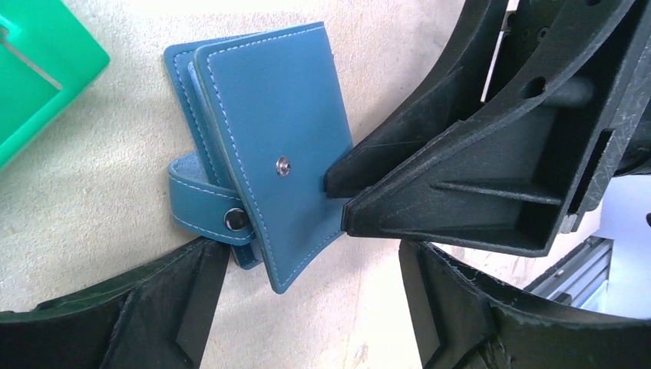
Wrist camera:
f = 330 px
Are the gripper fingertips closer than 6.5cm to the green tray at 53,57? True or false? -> False.
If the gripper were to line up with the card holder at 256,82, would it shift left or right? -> left
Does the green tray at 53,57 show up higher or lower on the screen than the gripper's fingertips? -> Higher.
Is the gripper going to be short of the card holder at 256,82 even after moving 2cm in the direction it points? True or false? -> True.
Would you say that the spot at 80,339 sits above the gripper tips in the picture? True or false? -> False.
